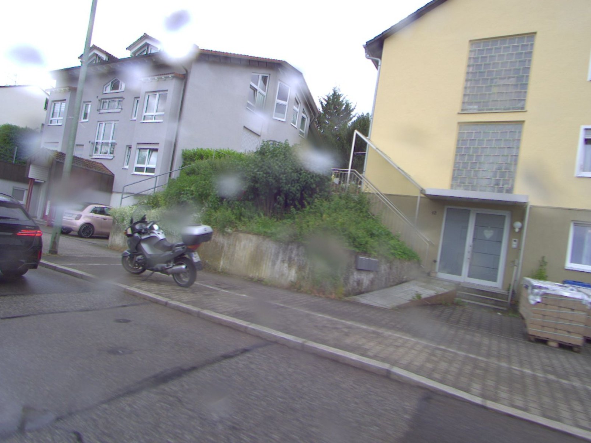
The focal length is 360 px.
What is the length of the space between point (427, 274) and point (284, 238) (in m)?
5.53

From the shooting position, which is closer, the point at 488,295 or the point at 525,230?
the point at 488,295

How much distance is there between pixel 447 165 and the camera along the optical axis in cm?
1260

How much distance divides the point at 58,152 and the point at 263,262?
21093mm

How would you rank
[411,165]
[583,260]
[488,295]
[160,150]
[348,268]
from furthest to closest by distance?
[160,150] > [411,165] > [583,260] > [488,295] > [348,268]

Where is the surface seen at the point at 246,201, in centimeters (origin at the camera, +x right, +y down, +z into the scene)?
(-164, -66, 1224)

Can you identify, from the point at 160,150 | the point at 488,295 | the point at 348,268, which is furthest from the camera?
the point at 160,150

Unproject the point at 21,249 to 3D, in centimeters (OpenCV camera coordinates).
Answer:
(-452, 44, 593)

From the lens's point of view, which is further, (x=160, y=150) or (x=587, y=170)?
(x=160, y=150)

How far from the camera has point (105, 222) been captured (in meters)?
16.3

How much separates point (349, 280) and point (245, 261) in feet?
9.88

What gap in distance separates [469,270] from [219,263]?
8022 millimetres

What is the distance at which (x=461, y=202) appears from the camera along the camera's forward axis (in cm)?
1227

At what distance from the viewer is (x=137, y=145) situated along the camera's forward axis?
20147mm

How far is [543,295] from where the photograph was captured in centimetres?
683

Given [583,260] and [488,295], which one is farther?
[583,260]

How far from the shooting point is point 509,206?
11.6 m

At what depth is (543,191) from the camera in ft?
36.8

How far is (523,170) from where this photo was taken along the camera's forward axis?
11.5 metres

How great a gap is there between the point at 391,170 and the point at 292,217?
4.53 metres

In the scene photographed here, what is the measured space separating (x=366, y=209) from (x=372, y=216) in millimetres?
1055

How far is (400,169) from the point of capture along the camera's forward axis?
1187 centimetres

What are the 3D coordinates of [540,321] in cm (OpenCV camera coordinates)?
(459, 181, 685)
